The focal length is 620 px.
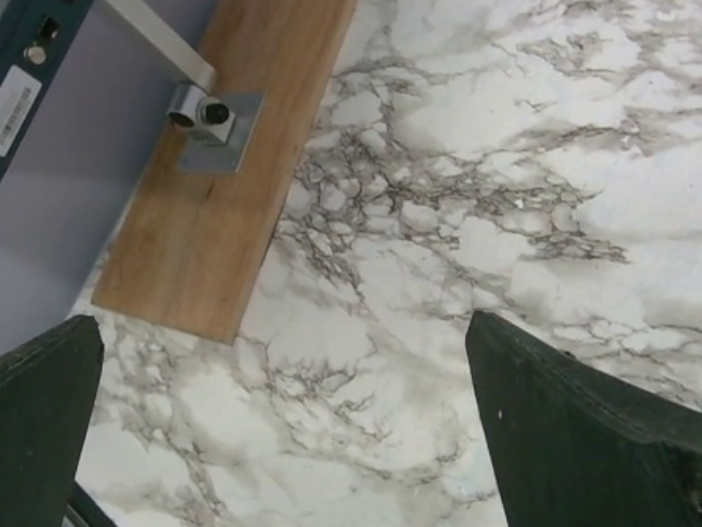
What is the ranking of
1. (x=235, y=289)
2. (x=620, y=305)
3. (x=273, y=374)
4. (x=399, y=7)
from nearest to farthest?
(x=620, y=305) < (x=273, y=374) < (x=235, y=289) < (x=399, y=7)

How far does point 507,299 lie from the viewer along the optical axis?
46.1 centimetres

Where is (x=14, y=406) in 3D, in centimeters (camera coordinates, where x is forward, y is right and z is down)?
(10.3, -5.8, 2.5)

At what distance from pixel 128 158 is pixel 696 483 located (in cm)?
79.9

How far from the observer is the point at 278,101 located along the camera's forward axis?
2.138 ft

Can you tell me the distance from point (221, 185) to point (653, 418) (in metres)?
0.597

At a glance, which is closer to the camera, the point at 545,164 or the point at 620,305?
the point at 620,305

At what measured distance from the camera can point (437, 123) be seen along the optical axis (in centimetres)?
55.2

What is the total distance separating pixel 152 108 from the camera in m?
0.784

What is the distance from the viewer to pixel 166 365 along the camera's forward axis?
1.996 ft

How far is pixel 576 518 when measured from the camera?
0.095 meters

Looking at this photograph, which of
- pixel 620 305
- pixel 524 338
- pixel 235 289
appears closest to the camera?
pixel 524 338

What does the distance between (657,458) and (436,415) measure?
0.393 meters

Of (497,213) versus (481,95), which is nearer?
(497,213)

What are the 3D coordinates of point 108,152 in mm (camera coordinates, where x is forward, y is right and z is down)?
(753, -304, -139)

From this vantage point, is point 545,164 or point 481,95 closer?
point 545,164

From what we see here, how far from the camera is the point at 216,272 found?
0.604m

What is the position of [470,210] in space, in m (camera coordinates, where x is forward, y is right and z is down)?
(0.503, 0.095, -0.042)

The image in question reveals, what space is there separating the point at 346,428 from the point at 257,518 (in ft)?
0.340

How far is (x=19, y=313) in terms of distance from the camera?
2.375 ft

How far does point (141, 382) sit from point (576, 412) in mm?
587

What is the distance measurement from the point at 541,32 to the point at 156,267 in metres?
0.438

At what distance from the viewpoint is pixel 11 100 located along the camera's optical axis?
0.340 meters
